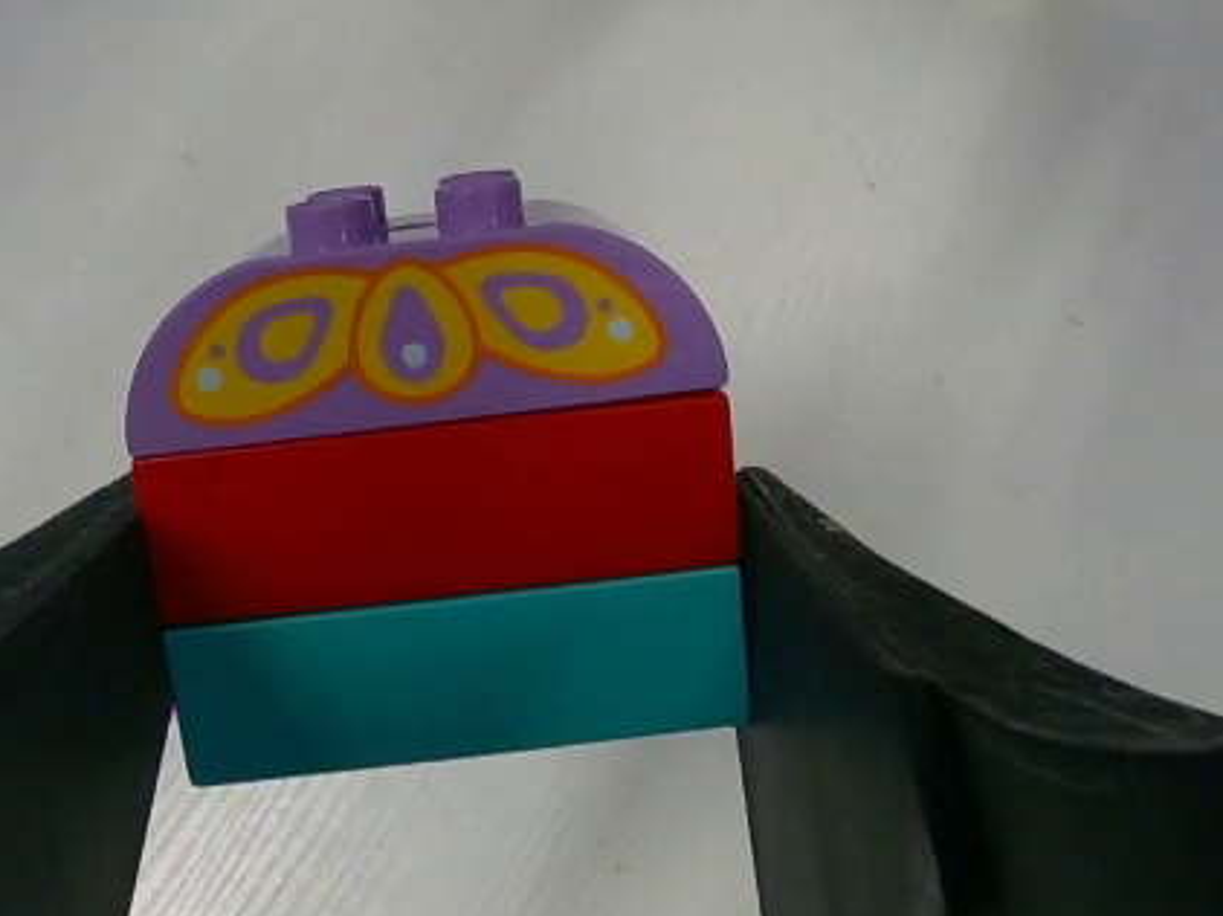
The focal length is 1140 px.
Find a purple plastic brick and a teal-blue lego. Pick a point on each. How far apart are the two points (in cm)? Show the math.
Purple plastic brick: pixel (340, 227), depth ~ 12.5 cm
Teal-blue lego: pixel (636, 656), depth ~ 12.2 cm
Offset across the image ~ 5.7 cm
Depth offset = 12.5 - 12.2 = 0.3 cm
Total distance = sqrt(offset across the image**2 + depth offset**2) = sqrt(5.7**2 + 0.3**2) = 5.7 cm
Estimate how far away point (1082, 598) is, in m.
0.29
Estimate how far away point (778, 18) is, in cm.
36.2
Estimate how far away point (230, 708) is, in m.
0.12
